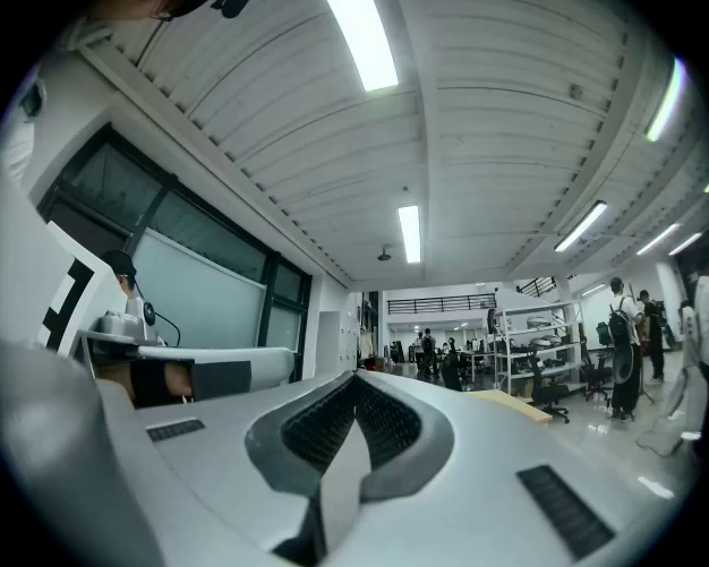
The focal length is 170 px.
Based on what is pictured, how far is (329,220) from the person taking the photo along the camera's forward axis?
2.144 meters

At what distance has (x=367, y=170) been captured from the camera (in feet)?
4.723

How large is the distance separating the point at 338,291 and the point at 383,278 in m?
1.065

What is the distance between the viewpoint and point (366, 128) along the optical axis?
107.1 cm

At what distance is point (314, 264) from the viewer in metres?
2.742

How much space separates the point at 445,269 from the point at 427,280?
43.4 cm

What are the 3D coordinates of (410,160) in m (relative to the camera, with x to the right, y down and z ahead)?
(0.492, -1.100, 1.296)

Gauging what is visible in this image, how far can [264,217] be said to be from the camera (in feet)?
5.925

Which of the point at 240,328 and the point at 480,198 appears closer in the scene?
the point at 480,198

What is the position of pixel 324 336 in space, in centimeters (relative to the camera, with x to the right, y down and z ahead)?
(-47.6, 84.1, 262.1)

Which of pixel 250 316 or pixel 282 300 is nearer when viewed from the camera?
pixel 250 316

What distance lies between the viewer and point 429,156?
1.091 metres

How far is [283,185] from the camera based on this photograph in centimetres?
160.9

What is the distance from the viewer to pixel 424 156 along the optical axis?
48.12 inches

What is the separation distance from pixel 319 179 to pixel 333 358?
2.351m

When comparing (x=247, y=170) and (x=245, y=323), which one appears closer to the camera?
(x=247, y=170)

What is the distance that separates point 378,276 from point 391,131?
9.608 feet

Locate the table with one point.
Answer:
(521, 405)
